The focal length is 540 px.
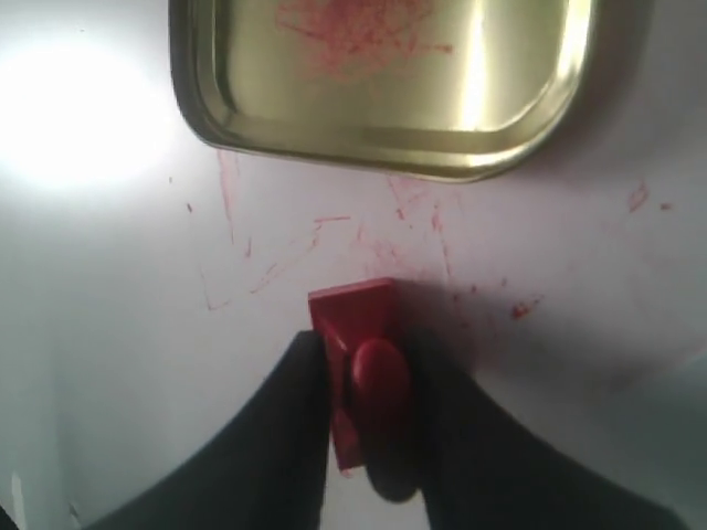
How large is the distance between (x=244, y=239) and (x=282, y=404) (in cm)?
11.1

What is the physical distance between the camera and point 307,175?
17.1 cm

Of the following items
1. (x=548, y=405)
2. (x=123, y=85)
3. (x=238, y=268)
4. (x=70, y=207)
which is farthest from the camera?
(x=70, y=207)

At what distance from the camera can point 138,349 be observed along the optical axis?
252mm

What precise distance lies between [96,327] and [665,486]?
0.832ft

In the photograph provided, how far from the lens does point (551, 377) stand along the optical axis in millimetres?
125

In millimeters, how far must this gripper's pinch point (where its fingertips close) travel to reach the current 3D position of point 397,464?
21

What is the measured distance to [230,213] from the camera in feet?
0.652

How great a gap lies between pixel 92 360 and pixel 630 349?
260mm

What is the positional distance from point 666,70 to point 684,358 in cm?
5.6

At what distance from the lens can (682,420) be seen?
109mm

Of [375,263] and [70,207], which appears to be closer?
[375,263]

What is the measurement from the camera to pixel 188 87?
186mm

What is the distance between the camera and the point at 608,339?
11.6 centimetres

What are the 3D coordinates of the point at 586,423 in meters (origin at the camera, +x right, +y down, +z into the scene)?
(0.052, 0.040, 0.121)

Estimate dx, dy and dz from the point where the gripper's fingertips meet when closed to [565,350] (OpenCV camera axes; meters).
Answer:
(0.048, -0.007, 0.002)

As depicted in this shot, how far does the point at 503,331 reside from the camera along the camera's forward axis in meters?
0.131

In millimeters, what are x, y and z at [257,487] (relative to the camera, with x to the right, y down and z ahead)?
(-13, 33, 73)

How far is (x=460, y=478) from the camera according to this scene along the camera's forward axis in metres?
0.067

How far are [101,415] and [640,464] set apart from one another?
0.840 feet

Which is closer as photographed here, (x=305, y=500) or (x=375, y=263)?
(x=305, y=500)

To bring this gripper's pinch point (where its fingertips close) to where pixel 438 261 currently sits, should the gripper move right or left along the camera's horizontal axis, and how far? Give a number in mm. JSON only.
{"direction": "right", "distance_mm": 23}

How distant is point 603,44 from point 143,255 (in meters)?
0.199

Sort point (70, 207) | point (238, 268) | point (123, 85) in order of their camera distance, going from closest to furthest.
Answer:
point (238, 268), point (123, 85), point (70, 207)

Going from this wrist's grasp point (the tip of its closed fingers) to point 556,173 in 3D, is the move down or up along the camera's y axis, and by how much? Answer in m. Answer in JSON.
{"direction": "up", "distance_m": 0.047}

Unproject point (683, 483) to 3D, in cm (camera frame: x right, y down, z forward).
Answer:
(6.6, 4.9, 11.0)
